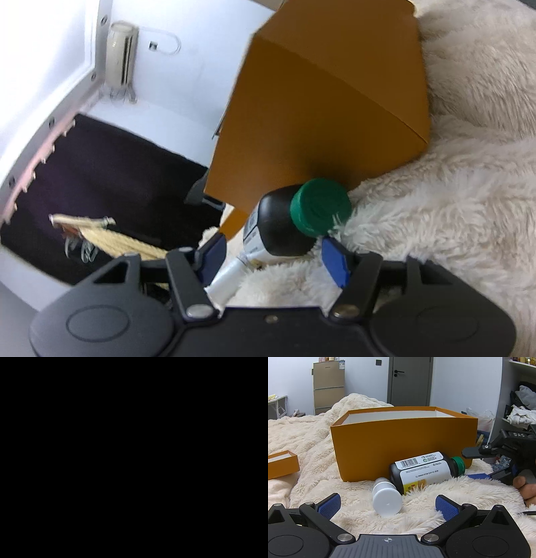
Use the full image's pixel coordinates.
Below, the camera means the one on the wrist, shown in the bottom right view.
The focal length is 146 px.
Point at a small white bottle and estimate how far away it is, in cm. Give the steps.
Location: (387, 500)
Edge pixels: (372, 498), (401, 496)
Span in pixels = sqrt((401 - 372)**2 + (498 - 496)**2) = 29 px
Real span ~ 3.3 cm
Distance from the camera = focal length * real span / span in pixels = 146 * 3.3 / 29 = 16.6 cm
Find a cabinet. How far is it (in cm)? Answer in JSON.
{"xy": [328, 385], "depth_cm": 144.6}
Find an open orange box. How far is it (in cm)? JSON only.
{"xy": [402, 441], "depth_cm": 25.2}
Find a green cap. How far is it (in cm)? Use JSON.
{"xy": [459, 465], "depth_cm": 22.1}
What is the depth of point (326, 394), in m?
1.490
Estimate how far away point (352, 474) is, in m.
0.266
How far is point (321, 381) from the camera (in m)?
1.383
